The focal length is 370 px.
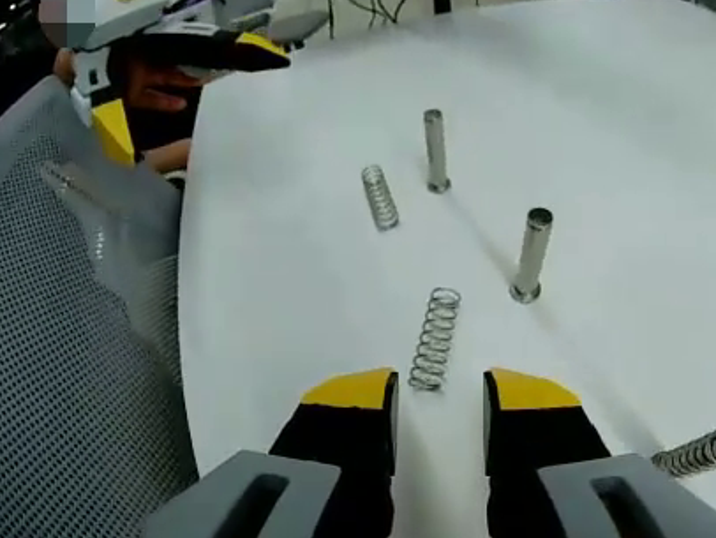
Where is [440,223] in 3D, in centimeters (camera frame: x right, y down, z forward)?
(5.1, -2.9, 22.9)

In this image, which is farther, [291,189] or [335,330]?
[291,189]

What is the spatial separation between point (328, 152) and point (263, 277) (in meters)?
0.130

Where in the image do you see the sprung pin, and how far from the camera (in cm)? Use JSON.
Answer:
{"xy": [701, 455], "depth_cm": 7.9}

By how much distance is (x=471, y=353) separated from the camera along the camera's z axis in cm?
17.4

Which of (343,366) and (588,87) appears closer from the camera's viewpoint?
(343,366)

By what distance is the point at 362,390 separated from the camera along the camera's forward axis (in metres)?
0.101

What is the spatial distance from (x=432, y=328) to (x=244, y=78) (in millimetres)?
463

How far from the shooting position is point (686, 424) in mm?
115

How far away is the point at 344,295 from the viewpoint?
8.37 inches

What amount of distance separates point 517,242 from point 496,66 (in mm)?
264

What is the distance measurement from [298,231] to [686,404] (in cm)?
25.3

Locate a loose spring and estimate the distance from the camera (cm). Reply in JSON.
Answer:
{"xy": [434, 339], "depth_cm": 18.4}

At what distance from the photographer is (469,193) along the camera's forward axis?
0.240 m

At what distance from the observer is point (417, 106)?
0.325 m

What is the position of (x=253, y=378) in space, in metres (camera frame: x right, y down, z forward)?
(-0.058, 0.060, 0.192)

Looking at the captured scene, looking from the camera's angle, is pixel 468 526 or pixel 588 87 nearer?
pixel 468 526

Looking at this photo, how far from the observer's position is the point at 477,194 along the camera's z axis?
237 mm

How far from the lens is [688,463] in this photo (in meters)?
0.087
